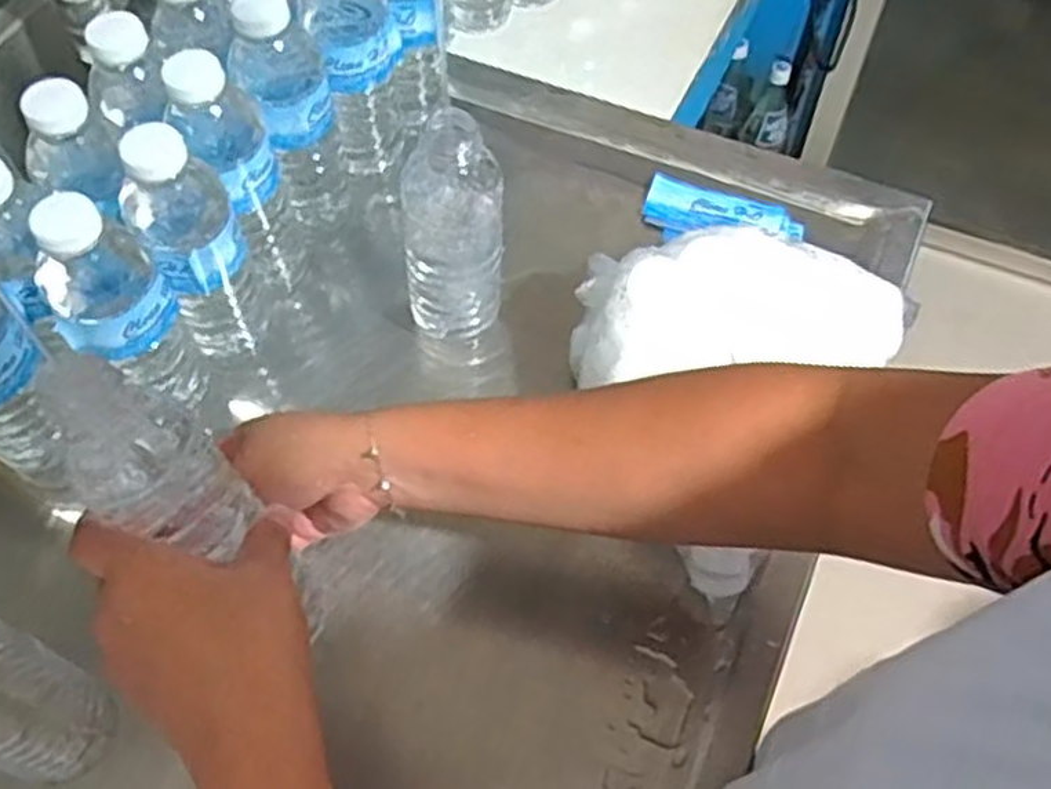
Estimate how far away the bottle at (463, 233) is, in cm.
55.2
